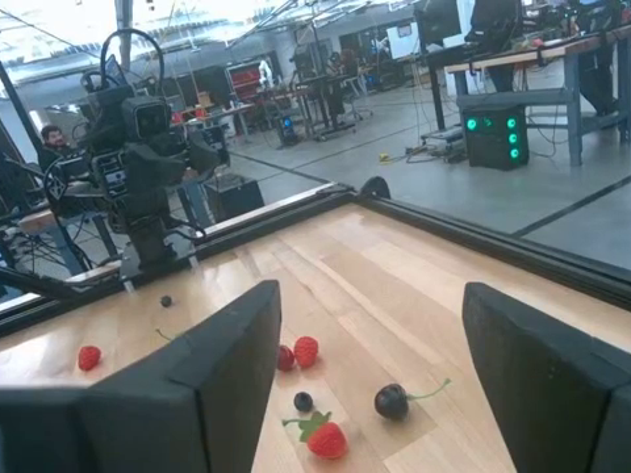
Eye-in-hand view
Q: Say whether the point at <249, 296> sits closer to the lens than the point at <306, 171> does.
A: Yep
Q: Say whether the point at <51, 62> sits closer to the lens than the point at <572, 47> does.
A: Nope
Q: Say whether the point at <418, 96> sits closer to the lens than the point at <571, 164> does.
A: Nope
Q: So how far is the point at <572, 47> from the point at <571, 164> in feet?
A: 3.0ft
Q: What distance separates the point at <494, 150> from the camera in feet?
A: 10.2ft
